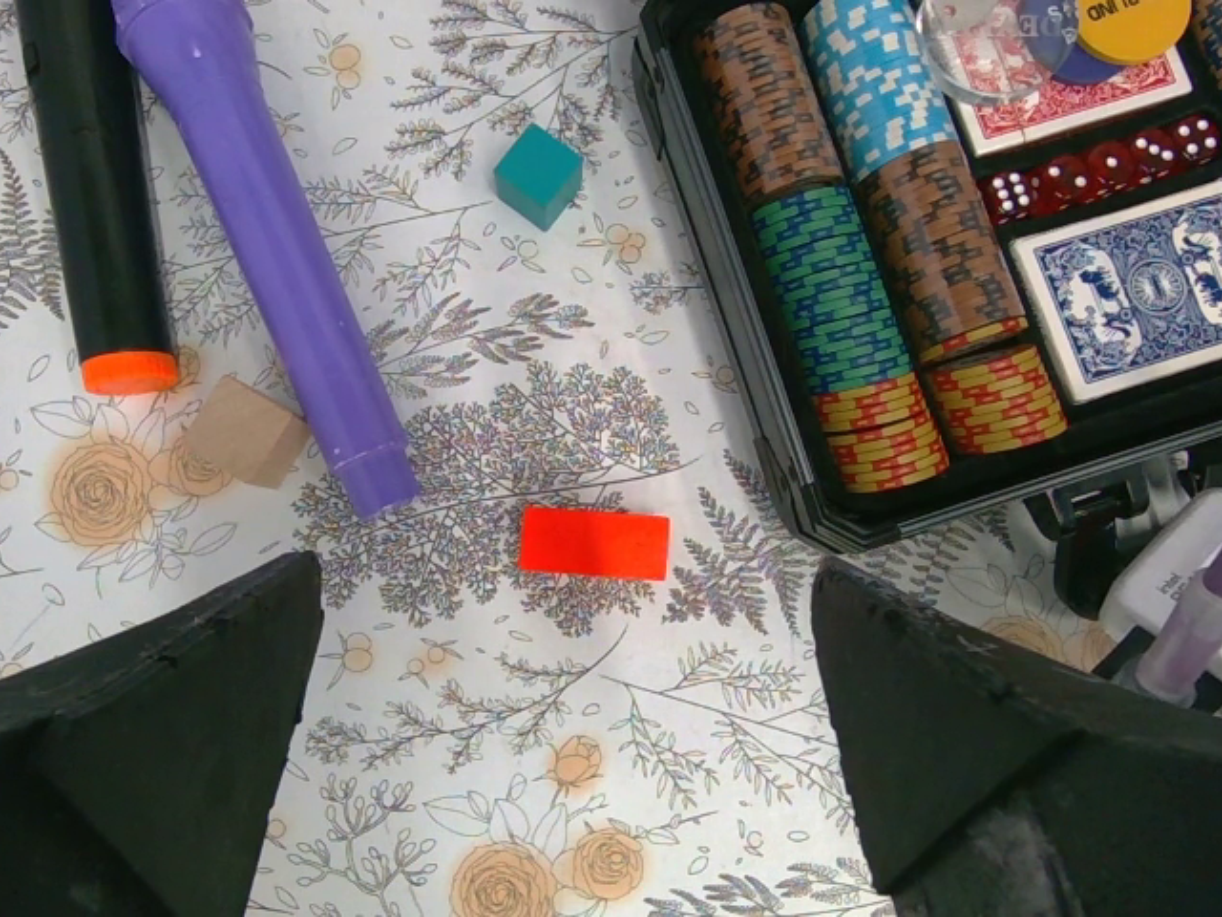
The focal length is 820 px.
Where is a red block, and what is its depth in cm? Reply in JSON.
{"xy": [581, 543], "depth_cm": 30.7}
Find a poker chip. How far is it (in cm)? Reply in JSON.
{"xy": [766, 106], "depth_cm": 29.6}
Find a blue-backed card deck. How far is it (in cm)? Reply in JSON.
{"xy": [1148, 281], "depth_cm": 30.7}
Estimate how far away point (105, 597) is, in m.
0.317
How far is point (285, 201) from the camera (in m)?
0.299
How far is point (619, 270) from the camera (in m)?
0.333
